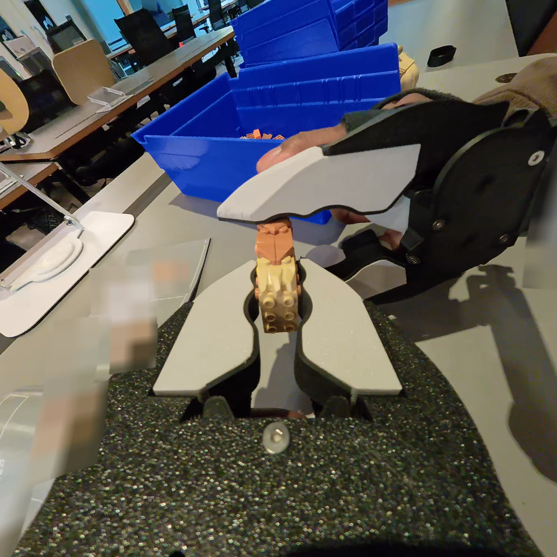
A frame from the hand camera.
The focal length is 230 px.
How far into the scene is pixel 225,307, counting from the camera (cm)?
9.1
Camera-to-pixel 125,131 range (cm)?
163.3
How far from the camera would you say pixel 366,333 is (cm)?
7.9
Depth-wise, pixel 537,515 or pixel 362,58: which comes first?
pixel 537,515
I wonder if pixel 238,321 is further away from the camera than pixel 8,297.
No
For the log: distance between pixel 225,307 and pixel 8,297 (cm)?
45.0
